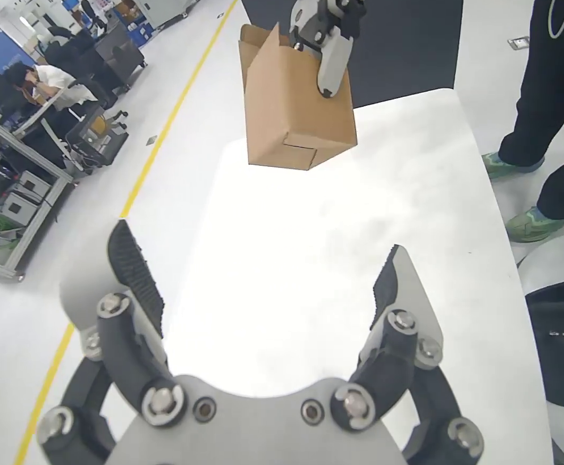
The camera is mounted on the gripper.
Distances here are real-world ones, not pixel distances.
[request] How distant is the spot at pixel x=488, y=440 from the spot at pixel x=159, y=57?
[reply] The distance is about 5.352 m.
[request] Of the spot at pixel x=63, y=150 and the spot at pixel x=159, y=57, which one is farther from the camera?
[reply] The spot at pixel x=159, y=57 is the more distant one.
[request] Camera-to-spot at pixel x=488, y=440 range?
[reply] Close to 0.287 m.
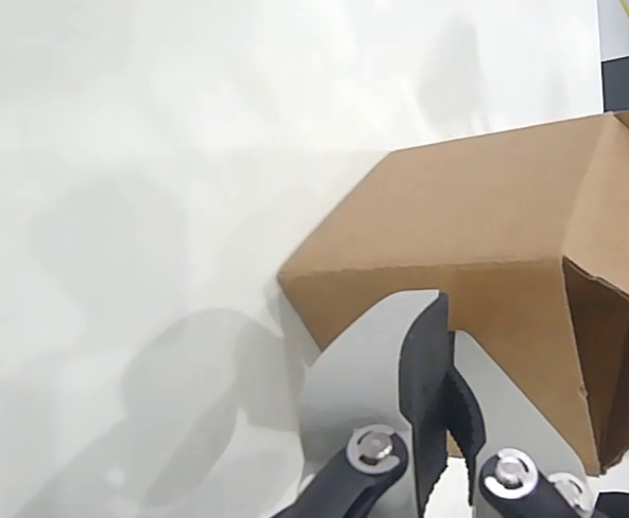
[request] How distant is the spot at pixel x=526, y=228 from the spot at pixel x=122, y=46?
[reply] The distance is about 0.103 m.
[request] Of the spot at pixel x=248, y=77 and the spot at pixel x=526, y=228, which one is farther from the camera?
[reply] The spot at pixel x=248, y=77 is the more distant one.
[request] Camera-to-spot at pixel x=514, y=468 range?
[reply] Close to 0.079 m.
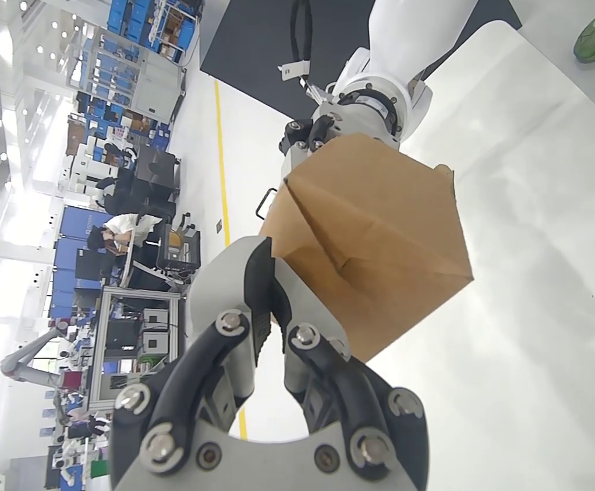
[request] How distant is the spot at pixel x=260, y=175 from the spot at pixel x=185, y=371?
[reply] The distance is about 2.361 m.
[request] Of the spot at pixel x=6, y=288 and the spot at pixel x=260, y=175, which one is farther from the camera?
[reply] The spot at pixel x=6, y=288 is the more distant one.
[request] Camera-to-spot at pixel x=135, y=375 range?
[reply] Close to 2.630 m.
